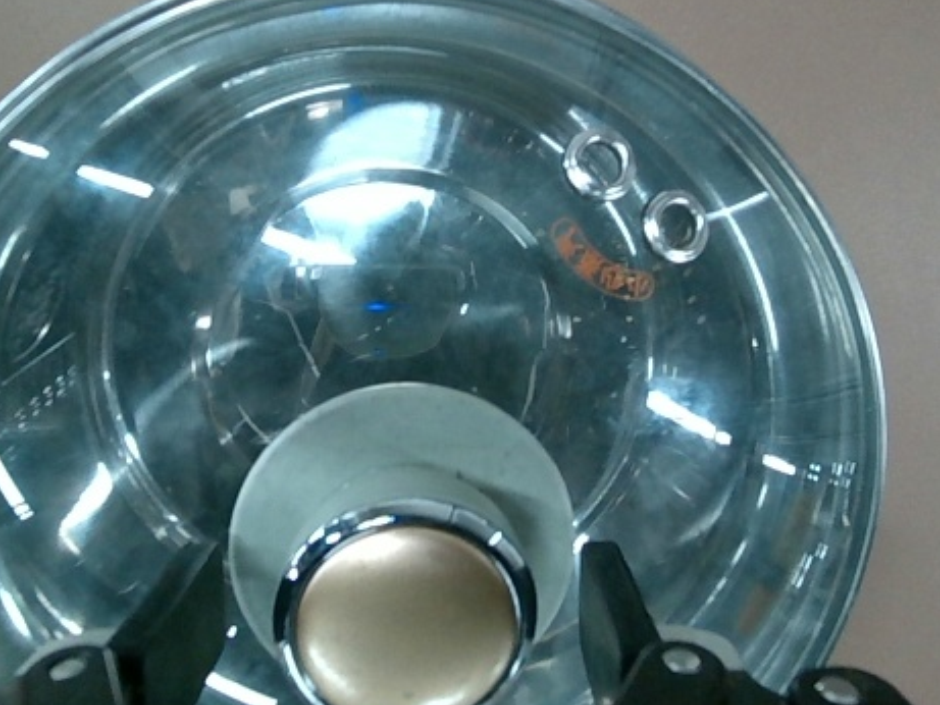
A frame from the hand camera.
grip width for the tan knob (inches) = 1.5
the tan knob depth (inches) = 5.4
